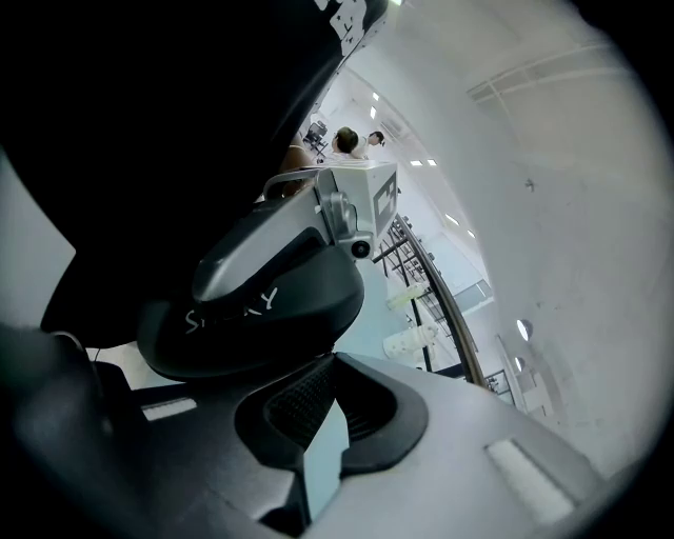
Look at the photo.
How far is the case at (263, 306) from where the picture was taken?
approximately 8.6 centimeters
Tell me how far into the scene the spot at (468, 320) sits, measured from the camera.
approximately 444.7 centimeters
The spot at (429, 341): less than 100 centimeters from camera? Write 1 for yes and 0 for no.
1
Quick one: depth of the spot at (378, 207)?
approximately 13.9 centimeters
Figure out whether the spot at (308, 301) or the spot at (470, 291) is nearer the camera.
the spot at (308, 301)
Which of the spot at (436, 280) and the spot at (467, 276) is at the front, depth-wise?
the spot at (436, 280)
